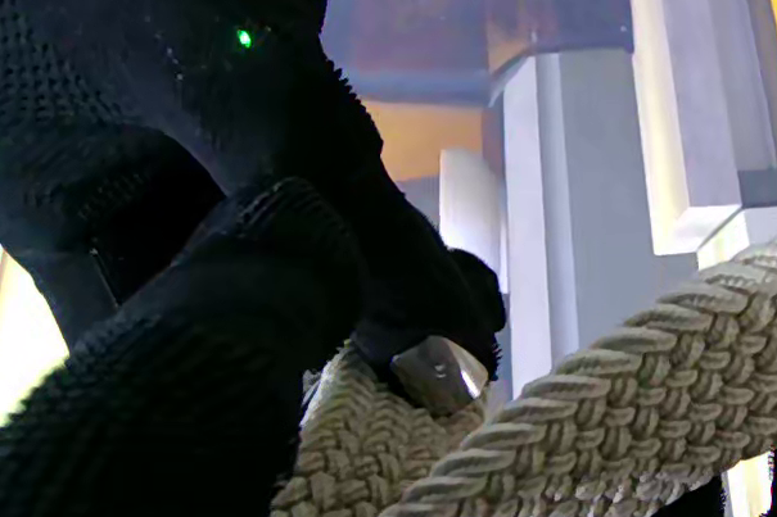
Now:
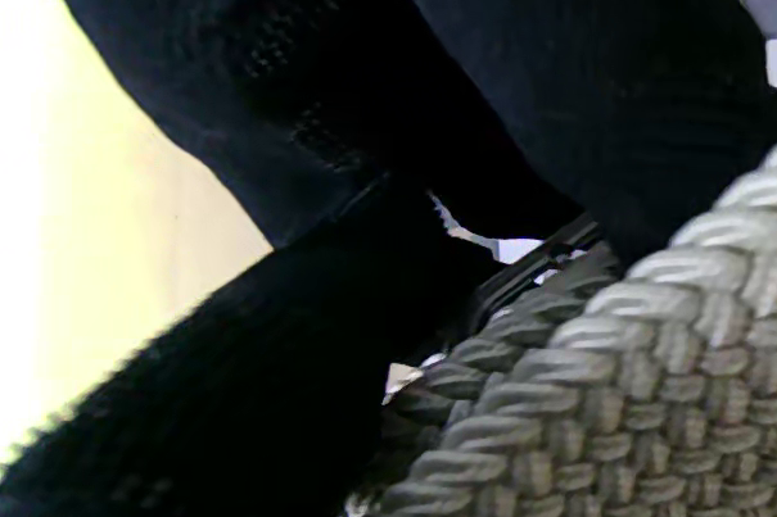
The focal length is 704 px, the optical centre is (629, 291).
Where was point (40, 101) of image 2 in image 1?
hidden
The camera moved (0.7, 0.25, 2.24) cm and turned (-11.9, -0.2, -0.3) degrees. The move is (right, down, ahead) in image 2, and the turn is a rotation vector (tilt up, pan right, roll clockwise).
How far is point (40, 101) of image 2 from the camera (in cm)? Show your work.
In image 1: hidden, so can't triangulate
Depth ~ 44.7 cm
